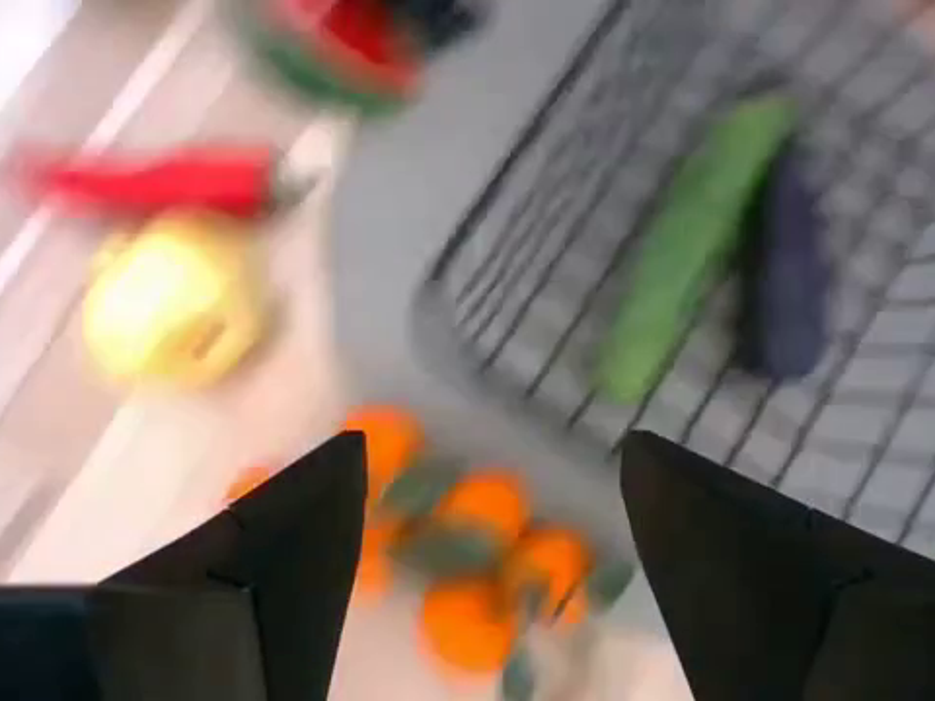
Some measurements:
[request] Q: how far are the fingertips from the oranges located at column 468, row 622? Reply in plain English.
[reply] The distance separating the oranges located at column 468, row 622 from the fingertips is 17.5 cm.
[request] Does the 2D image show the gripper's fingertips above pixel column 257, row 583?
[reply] Yes.
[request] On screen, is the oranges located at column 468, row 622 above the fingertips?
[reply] No.
